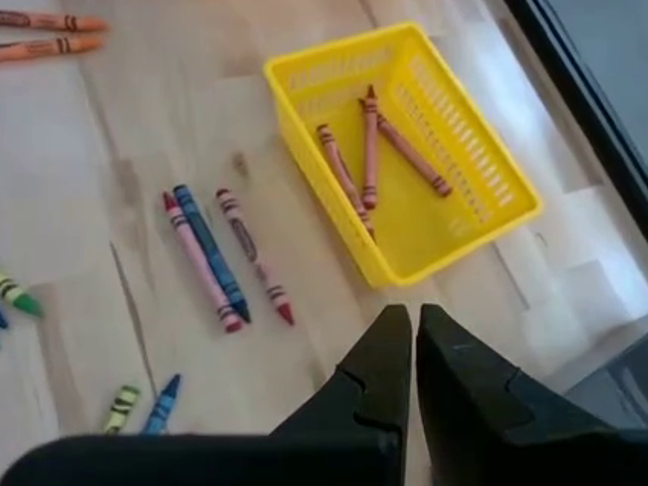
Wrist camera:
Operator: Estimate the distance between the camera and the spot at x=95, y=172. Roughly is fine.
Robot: 12 inches.
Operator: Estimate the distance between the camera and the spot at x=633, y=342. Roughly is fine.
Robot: 12 inches.
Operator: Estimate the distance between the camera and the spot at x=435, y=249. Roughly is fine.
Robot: 13 inches.
